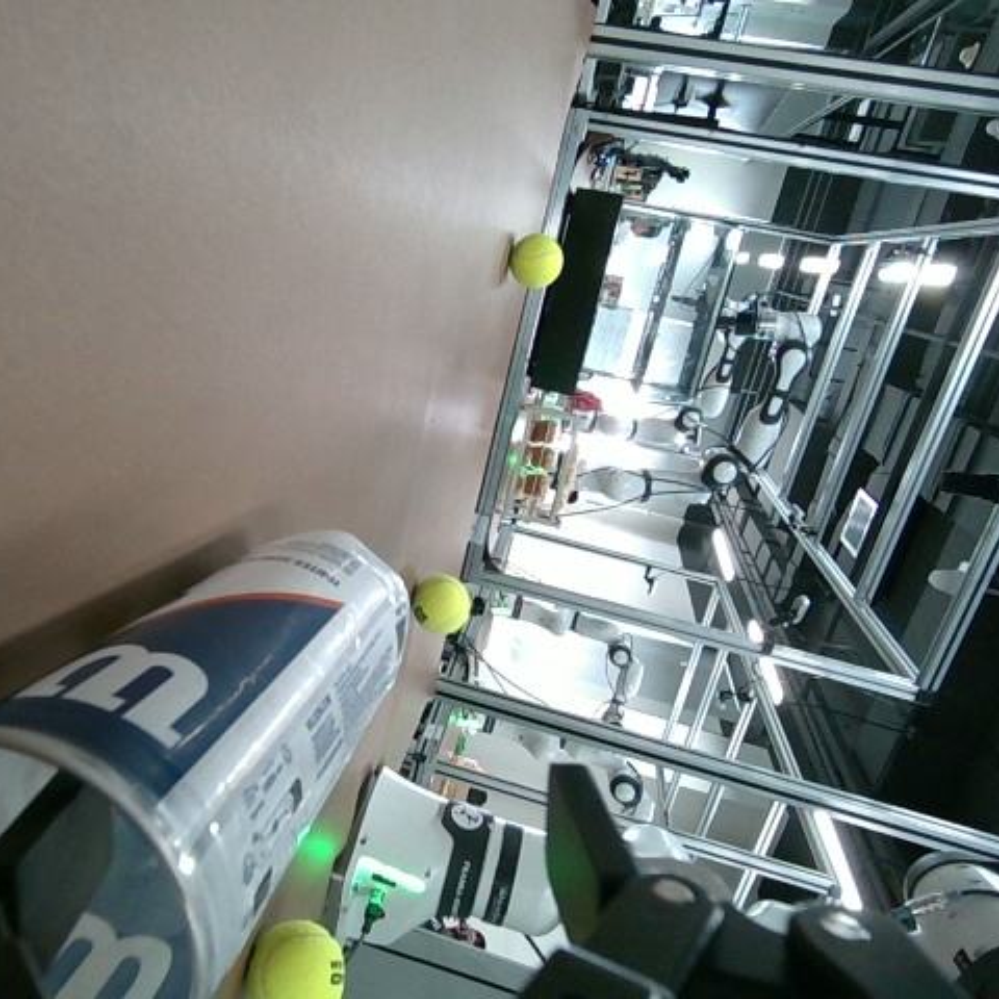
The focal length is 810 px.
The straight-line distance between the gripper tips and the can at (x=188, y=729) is 3 centimetres.
